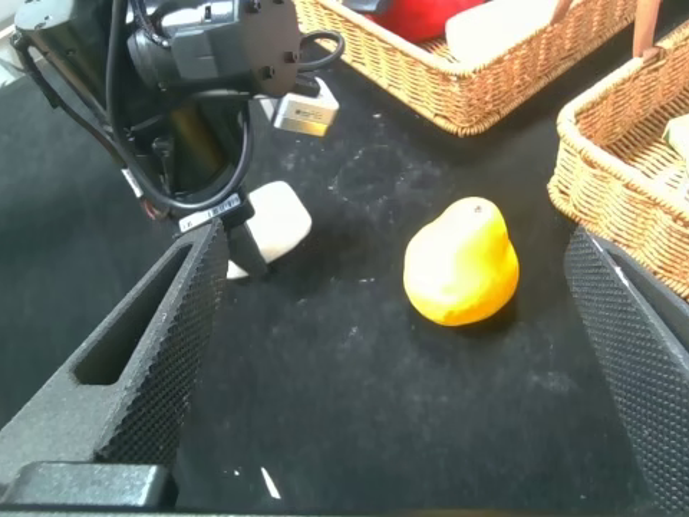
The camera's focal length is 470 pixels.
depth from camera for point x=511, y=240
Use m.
0.333 m from the camera.
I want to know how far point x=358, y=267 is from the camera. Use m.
About 0.354 m.
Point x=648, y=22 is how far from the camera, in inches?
Depth: 11.6 in.
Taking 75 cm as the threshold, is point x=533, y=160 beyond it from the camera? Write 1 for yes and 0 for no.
0
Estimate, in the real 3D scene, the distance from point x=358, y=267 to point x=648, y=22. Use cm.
It's about 25.4 cm.
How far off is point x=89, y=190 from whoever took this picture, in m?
It's about 0.492 m away.
